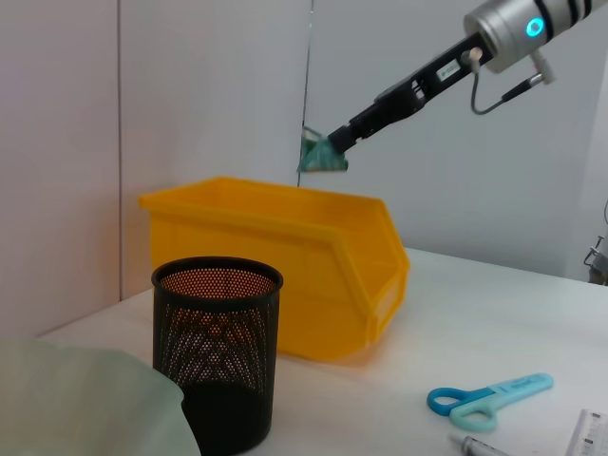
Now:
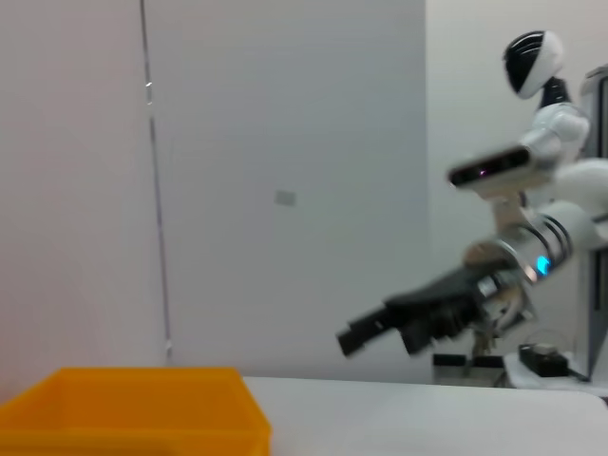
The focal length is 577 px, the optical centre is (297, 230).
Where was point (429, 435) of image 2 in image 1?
[559, 312]
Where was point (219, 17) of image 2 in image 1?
out of view
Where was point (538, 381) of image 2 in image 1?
out of view
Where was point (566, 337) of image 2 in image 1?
out of view
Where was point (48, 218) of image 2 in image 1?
[218, 36]
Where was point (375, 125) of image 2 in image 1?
out of view
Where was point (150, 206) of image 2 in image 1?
[302, 56]
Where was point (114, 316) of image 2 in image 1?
[257, 154]
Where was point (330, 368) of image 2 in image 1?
[453, 246]
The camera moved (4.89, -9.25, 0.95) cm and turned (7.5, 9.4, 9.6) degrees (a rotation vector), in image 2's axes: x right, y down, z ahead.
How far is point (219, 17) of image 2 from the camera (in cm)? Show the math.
Match in image 1: out of view, so can't triangulate
Depth ~ 81.5 cm
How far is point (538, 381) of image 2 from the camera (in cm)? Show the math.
Match in image 1: out of view, so can't triangulate
Depth ~ 205.8 cm
